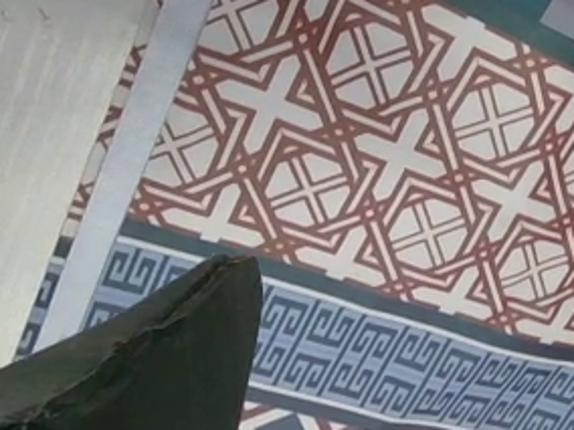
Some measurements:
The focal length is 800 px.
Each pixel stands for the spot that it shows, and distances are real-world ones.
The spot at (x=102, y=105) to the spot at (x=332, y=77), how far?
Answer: 5.5 cm
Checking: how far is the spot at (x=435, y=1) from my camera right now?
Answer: 18.6 cm
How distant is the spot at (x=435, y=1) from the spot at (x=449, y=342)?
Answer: 11.0 cm
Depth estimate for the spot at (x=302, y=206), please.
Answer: 21.5 cm
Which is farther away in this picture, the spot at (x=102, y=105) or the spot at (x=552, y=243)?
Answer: the spot at (x=552, y=243)
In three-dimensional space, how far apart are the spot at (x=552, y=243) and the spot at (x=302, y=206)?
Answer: 7.7 cm
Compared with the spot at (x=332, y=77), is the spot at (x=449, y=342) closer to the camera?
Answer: no
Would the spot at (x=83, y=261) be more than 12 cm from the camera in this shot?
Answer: yes
